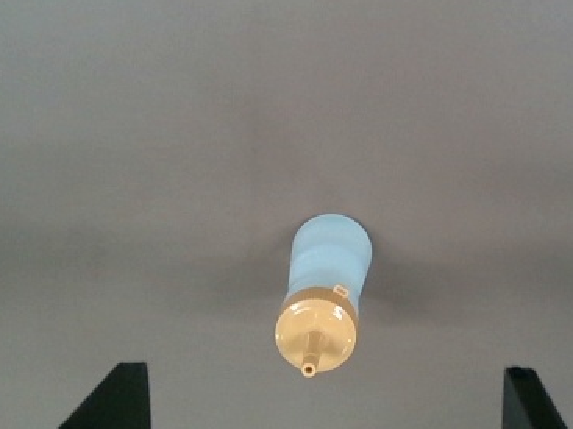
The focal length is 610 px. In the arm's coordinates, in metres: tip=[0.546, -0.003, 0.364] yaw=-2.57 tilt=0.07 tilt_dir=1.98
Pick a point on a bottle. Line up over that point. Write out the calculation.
Bottle: at (327, 284)
Spot straight below the gripper: (359, 149)
Gap right in the image ≈ -0.020 m
Gap up in the image ≈ -0.073 m
Image right, in the arm's axes = (cos(yaw), sin(yaw)) = (cos(-2.57), sin(-2.57)) = (-0.841, -0.541)
Image up, in the arm's axes = (-sin(yaw), cos(yaw)) = (0.541, -0.841)
Move = gap right × image right + gap up × image up = -0.020 × (-0.841, -0.541) + (-0.073) × (0.541, -0.841) = (-0.023, 0.072) m
Target = tip + move = (0.546, -0.003) + (-0.023, 0.072) = (0.523, 0.069) m
Distance to move = √((-0.023)² + 0.072²) = 0.076 m
Already lined up (within 0.02 m)? 0.076 ≥ 0.02, so no
